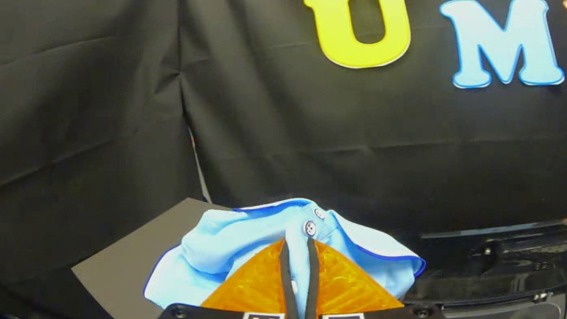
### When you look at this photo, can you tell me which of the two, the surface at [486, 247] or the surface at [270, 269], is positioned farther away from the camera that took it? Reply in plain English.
Of the surface at [486, 247] and the surface at [270, 269], the camera is farther from the surface at [486, 247].

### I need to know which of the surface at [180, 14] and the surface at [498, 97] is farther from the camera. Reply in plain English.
Of the surface at [180, 14] and the surface at [498, 97], the more distant from the viewpoint is the surface at [180, 14].

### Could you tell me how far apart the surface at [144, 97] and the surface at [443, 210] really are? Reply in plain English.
Taking depth into account, the surface at [144, 97] and the surface at [443, 210] are 1.066 m apart.

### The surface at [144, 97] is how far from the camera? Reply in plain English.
Along the camera's viewing axis, the surface at [144, 97] is 0.766 m out.

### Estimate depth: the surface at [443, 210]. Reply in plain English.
From where the picture was taken, the surface at [443, 210] is about 0.747 m away.

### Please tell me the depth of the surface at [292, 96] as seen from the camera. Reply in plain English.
The distance between the camera and the surface at [292, 96] comes out to 0.811 m.

